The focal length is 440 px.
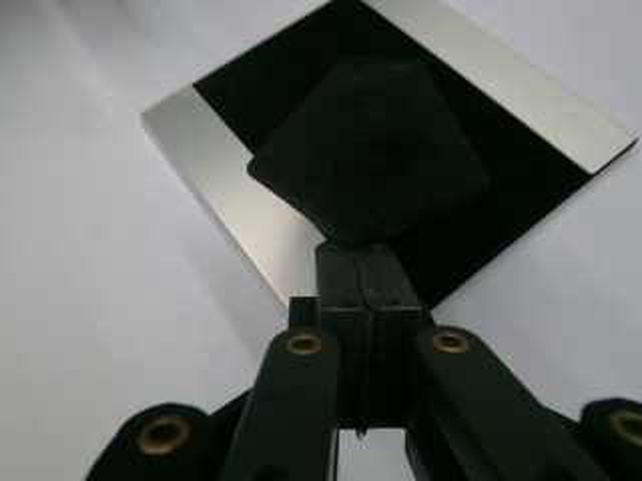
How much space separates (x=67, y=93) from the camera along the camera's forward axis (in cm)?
22.5

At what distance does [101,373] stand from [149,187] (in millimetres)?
82

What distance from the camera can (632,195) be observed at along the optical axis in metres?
0.178

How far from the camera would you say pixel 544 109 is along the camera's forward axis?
0.198 metres

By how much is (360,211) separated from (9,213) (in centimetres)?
18.1

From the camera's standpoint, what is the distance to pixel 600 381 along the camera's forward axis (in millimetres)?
150

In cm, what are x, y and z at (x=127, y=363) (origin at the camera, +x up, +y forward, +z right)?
(-4.7, 16.4, -7.4)

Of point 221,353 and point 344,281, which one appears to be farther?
point 221,353

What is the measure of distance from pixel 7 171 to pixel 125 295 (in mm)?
97

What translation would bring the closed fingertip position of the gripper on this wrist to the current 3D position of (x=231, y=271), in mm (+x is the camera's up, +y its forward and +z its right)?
(-6, 64, -43)

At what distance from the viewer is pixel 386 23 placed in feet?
0.741

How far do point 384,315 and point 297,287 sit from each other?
0.097m

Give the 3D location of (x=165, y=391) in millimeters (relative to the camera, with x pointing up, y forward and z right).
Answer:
(-56, 159, -57)

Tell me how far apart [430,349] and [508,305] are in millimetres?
107

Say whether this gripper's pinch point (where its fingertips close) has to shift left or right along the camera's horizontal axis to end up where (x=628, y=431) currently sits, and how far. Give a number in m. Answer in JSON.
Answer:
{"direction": "right", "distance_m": 0.032}

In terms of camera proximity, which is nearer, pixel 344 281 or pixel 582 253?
pixel 344 281

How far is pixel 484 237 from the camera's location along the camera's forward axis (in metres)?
0.172

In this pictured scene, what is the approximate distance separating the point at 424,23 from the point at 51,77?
0.201 meters

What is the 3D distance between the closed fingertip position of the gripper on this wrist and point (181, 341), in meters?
0.087

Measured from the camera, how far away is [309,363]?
0.215 feet

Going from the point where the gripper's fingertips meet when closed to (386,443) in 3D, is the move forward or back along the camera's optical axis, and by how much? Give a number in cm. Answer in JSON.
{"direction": "forward", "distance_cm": 3.2}

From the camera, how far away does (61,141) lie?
8.34 inches

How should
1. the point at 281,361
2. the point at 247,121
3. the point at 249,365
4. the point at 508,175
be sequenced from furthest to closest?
the point at 247,121 > the point at 508,175 > the point at 249,365 > the point at 281,361

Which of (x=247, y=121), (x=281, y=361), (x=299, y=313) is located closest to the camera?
(x=281, y=361)

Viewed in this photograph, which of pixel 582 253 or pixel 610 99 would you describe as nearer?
pixel 582 253

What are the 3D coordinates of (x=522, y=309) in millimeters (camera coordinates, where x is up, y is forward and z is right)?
(-26, 162, 74)

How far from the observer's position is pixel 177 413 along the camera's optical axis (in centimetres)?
5.9
